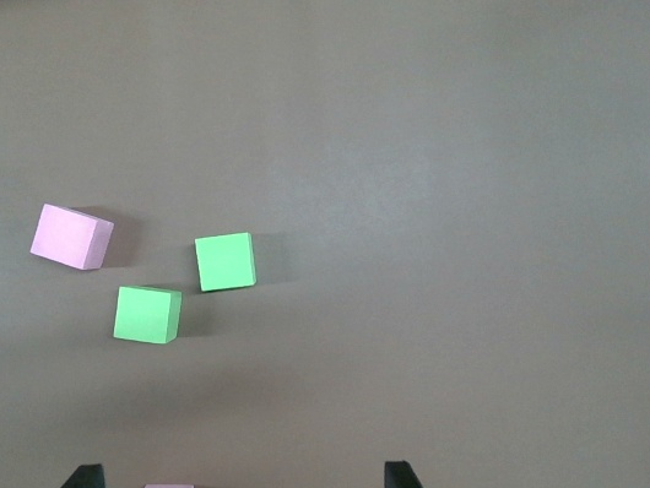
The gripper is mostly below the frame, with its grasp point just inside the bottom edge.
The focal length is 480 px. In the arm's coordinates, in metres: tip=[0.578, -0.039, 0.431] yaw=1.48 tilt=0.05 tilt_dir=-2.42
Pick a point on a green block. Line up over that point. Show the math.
Green block: pixel (227, 264)
Where the gripper would land: (278, 315)
Offset right in the image: about -0.055 m
Offset up in the image: about 0.066 m
Image right, in the arm's axes = (cos(yaw), sin(yaw)) = (cos(1.48), sin(1.48)) = (0.091, 0.996)
Image up, in the arm's axes = (-sin(yaw), cos(yaw)) = (-0.996, 0.091)
Move = offset right * image right + offset up * image up = -0.055 * (0.091, 0.996) + 0.066 * (-0.996, 0.091) = (-0.071, -0.049) m
Target = tip + move = (0.578, -0.039) + (-0.071, -0.049) = (0.507, -0.088) m
Distance to move = sqrt((-0.071)^2 + (-0.049)^2) = 0.086 m
Already lined up (within 0.02 m)? 0.086 >= 0.02, so no
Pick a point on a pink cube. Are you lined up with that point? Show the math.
Pink cube: pixel (71, 238)
Where the gripper would land: (278, 315)
Offset right in the image: about -0.231 m
Offset up in the image: about 0.097 m
Image right, in the arm's axes = (cos(yaw), sin(yaw)) = (cos(1.48), sin(1.48)) = (0.091, 0.996)
Image up, in the arm's axes = (-sin(yaw), cos(yaw)) = (-0.996, 0.091)
Move = offset right * image right + offset up * image up = -0.231 * (0.091, 0.996) + 0.097 * (-0.996, 0.091) = (-0.118, -0.221) m
Target = tip + move = (0.578, -0.039) + (-0.118, -0.221) = (0.460, -0.260) m
Distance to move = sqrt((-0.118)^2 + (-0.221)^2) = 0.251 m
Lined up (within 0.02 m)? 0.251 >= 0.02, so no
